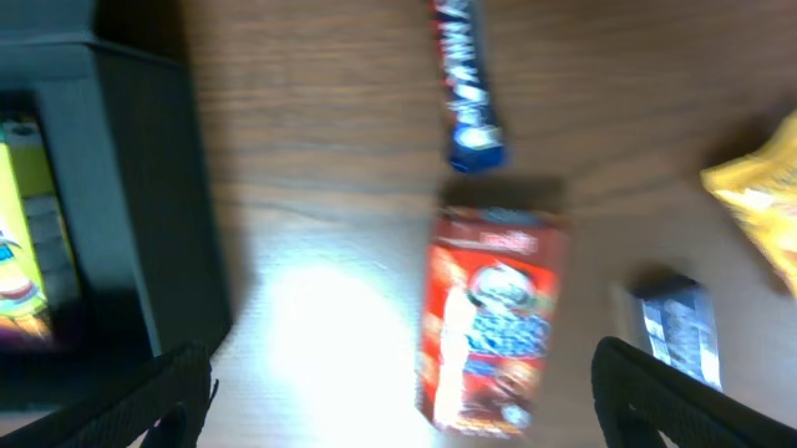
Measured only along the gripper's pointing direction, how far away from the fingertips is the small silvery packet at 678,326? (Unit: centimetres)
Looks like 13.6 centimetres.
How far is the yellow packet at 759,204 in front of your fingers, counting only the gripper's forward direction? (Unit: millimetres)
Around 152 millimetres to go.
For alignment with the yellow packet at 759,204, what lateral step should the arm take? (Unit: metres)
0.217 metres right, roughly.
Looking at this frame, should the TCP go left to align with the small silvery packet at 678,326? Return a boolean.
False
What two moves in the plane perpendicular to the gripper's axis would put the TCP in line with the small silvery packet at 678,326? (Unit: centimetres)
You'd move 18.2 centimetres right and 9.7 centimetres down.
